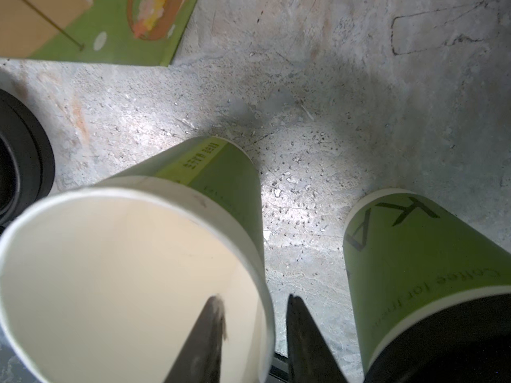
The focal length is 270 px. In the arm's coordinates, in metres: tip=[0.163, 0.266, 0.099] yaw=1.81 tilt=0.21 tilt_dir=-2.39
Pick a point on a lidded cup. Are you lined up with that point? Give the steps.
Lidded cup: at (442, 274)
Going straight down, the gripper lands at: (266, 196)
Offset right in the picture ≈ 0.065 m
Offset up in the picture ≈ 0.013 m (as if seen from straight overhead; perspective puts the point's pixel below the landing spot)
Picture right, in the arm's axes = (cos(yaw), sin(yaw)) = (cos(1.81), sin(1.81)) = (-0.237, 0.972)
Picture up, in the arm's axes = (-sin(yaw), cos(yaw)) = (-0.972, -0.237)
Move = offset right × picture right + offset up × picture up = 0.065 × (-0.237, 0.972) + 0.013 × (-0.972, -0.237) = (-0.028, 0.060) m
New position = tip + move = (0.163, 0.266) + (-0.028, 0.060) = (0.135, 0.326) m
Distance to move = √((-0.028)² + 0.060²) = 0.066 m
Lined up (within 0.02 m)? 0.066 ≥ 0.02, so no
